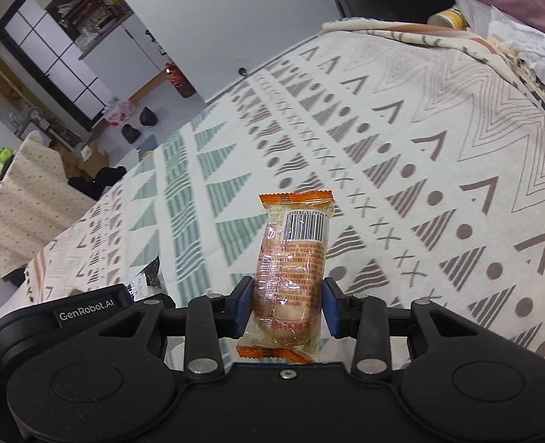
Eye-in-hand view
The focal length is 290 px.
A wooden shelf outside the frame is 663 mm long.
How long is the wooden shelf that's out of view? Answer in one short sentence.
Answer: The shelf is 663 mm long.
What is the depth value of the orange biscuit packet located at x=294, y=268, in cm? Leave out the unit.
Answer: 13.3
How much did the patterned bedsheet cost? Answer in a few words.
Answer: Can't tell from the photo
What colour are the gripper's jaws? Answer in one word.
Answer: Black
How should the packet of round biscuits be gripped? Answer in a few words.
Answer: Gently, to avoid crushing them
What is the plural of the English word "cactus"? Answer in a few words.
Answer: Cacti or cactuses
